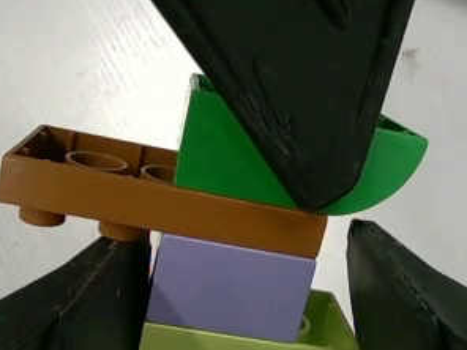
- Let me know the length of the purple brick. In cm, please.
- 3.1 centimeters
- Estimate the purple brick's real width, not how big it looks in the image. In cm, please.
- 1.8 centimeters
